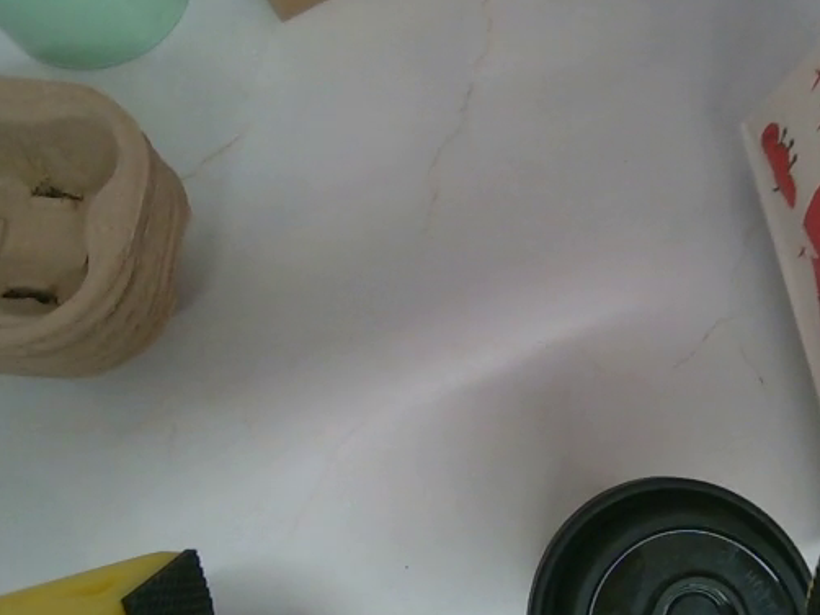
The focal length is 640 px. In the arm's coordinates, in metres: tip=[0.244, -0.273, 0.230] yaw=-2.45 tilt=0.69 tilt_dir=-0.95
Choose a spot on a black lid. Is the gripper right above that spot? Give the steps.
Black lid: at (677, 614)
Spot straight below the gripper: (477, 528)
Gap right in the picture ≈ 0.054 m
Gap up in the picture ≈ -0.020 m
Picture right, in the arm's axes = (cos(yaw), sin(yaw)) = (cos(-2.45), sin(-2.45)) = (-0.770, -0.638)
Picture up, in the arm's axes = (-sin(yaw), cos(yaw)) = (0.638, -0.770)
Move = gap right × picture right + gap up × picture up = 0.054 × (-0.770, -0.638) + (-0.020) × (0.638, -0.770) = (-0.054, -0.019) m
New position = tip + move = (0.244, -0.273) + (-0.054, -0.019) = (0.190, -0.292) m
Distance to move = √((-0.054)² + (-0.019)²) = 0.057 m
Lined up (within 0.02 m)? 0.057 ≥ 0.02, so no
